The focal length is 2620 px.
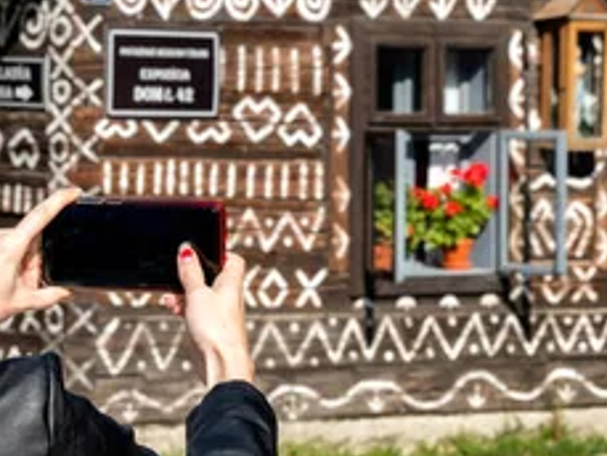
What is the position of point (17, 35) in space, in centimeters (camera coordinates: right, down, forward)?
(-146, -98, 1336)

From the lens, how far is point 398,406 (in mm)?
14704

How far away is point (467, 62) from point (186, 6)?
6.80ft

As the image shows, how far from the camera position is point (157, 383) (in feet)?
44.4

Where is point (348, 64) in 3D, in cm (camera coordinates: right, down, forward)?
(25, -89, 1438)

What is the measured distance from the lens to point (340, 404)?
14.5 m

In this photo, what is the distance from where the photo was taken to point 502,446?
14.4 m

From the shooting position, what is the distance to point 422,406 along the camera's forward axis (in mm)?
14791

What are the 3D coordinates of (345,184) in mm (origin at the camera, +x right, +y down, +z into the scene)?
(231, -239, 14359)

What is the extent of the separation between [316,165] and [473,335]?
151 cm

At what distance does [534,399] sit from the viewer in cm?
1531

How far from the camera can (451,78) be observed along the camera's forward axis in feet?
49.2

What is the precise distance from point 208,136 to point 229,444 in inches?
443

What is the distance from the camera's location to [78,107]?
1328 cm

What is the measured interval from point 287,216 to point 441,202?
3.04 ft

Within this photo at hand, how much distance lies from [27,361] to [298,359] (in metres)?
12.0

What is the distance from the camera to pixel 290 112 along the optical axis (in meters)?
14.1

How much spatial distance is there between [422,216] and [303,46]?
1184 millimetres
